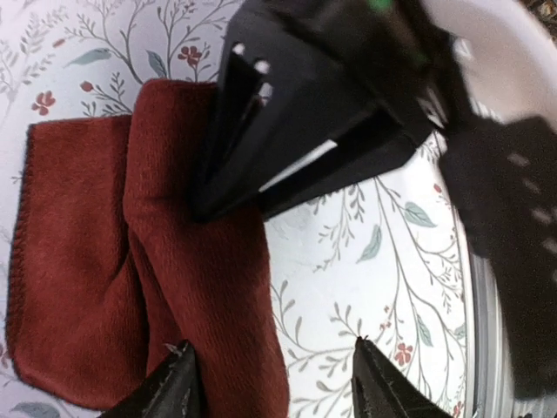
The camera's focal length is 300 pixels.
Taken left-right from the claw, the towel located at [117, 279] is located 7.2 centimeters to the left.
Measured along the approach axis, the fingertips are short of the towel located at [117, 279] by 3.0 centimeters.
